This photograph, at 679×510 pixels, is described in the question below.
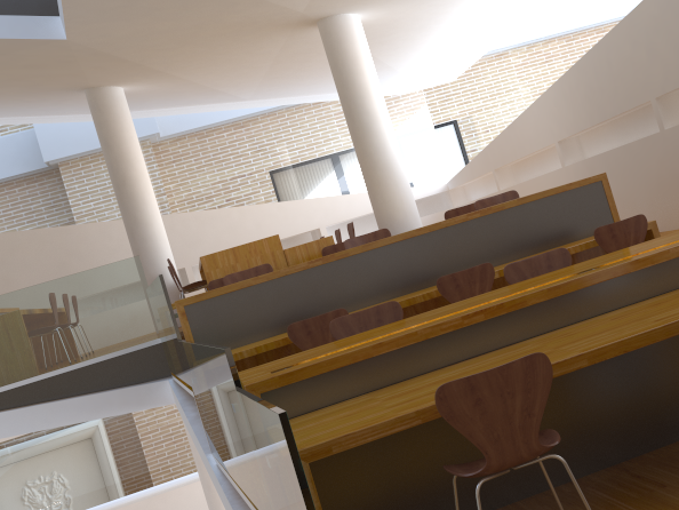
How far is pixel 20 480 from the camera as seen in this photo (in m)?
13.6

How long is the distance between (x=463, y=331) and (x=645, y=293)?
0.82 m

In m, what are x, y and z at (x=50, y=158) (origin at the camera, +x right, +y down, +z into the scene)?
(-3.83, -1.29, 13.81)

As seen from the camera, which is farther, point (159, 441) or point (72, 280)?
point (159, 441)

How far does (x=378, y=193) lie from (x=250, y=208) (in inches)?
170

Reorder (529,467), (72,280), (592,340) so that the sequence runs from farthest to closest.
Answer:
(72,280)
(529,467)
(592,340)

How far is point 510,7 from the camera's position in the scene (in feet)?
34.1

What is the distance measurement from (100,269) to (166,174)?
4.94 m

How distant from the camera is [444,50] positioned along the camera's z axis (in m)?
12.4

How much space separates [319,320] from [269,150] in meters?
8.28

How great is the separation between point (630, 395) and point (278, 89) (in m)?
9.88

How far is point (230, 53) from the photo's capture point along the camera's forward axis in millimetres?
10862

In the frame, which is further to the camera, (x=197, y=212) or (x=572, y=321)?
(x=197, y=212)

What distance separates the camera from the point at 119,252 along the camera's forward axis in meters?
13.6

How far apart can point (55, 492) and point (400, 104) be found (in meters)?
7.00

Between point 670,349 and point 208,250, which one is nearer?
point 670,349

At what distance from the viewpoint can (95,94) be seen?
467 inches

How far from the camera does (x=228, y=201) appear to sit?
14.1 meters

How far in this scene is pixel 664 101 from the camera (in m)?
7.74

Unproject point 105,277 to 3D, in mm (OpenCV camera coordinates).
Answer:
(-2072, 195, 9229)

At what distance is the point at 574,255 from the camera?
23.4ft

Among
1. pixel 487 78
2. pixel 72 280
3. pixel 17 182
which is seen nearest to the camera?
pixel 72 280

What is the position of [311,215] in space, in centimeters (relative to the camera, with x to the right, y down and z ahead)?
(-38, -54, 1401)
